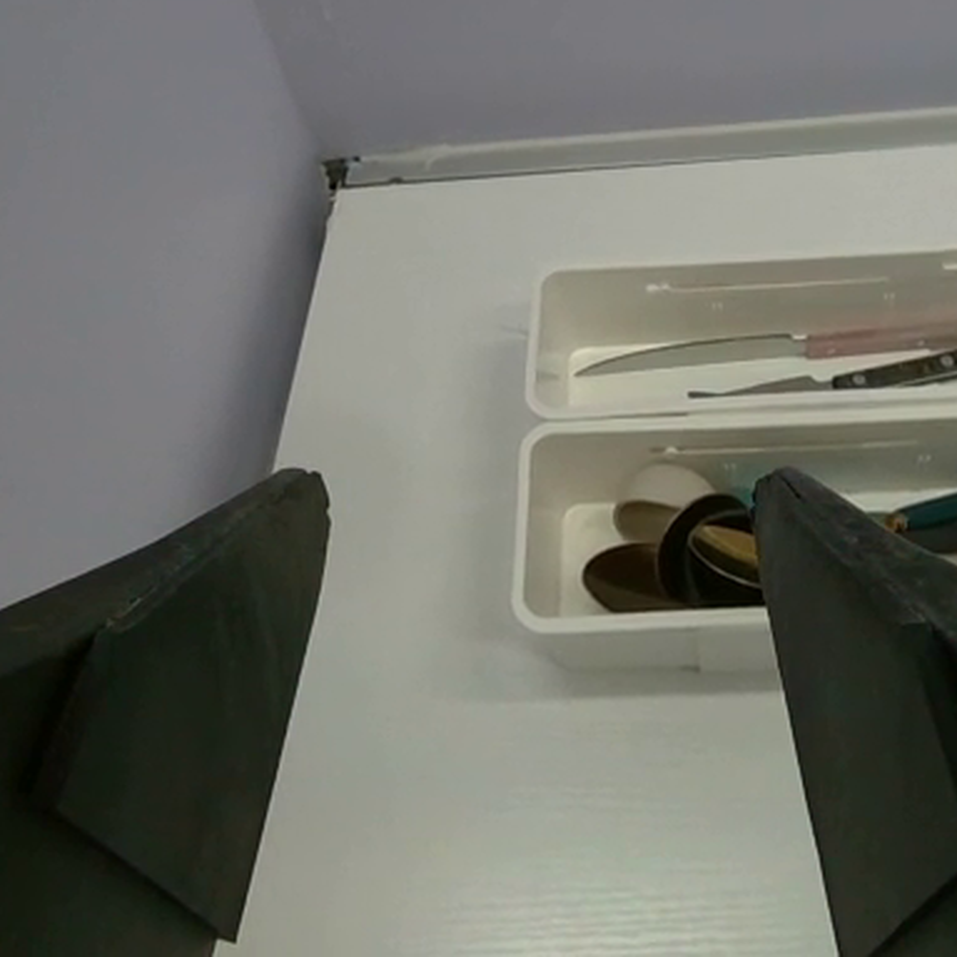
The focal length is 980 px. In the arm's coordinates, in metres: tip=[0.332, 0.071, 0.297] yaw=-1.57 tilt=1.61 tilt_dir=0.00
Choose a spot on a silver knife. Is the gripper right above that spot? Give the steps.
Silver knife: pixel (923, 335)
Going straight down, the gripper lands at: (651, 910)
Error right in the image ≈ 0.155 m
Error up in the image ≈ 0.257 m
Image right, in the arm's axes = (cos(yaw), sin(yaw)) = (cos(-1.57), sin(-1.57)) = (0.001, -1.000)
Image up, in the arm's axes = (-sin(yaw), cos(yaw)) = (1.000, 0.001)
Move = error right × image right + error up × image up = 0.155 × (0.001, -1.000) + 0.257 × (1.000, 0.001) = (0.257, -0.155) m
New position = tip + move = (0.332, 0.071) + (0.257, -0.155) = (0.589, -0.084) m
Length of the move = √(0.257² + (-0.155)²) = 0.300 m
Lined up (within 0.02 m)? 0.300 ≥ 0.02, so no
